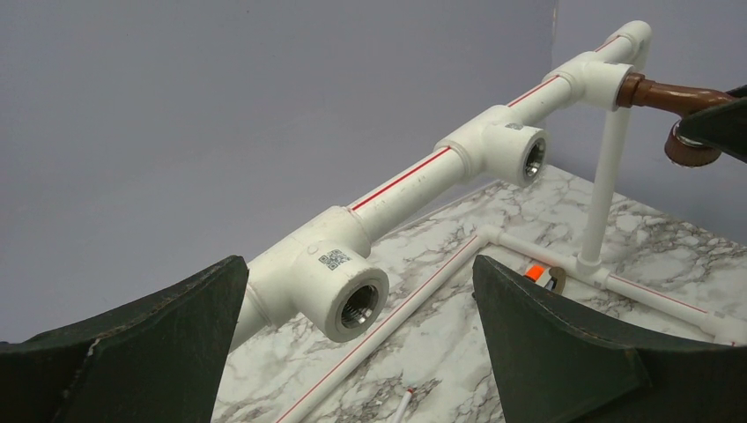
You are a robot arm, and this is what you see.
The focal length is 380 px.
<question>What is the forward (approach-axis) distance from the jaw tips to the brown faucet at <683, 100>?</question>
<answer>about 161 mm</answer>
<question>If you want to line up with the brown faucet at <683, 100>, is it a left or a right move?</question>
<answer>right</answer>
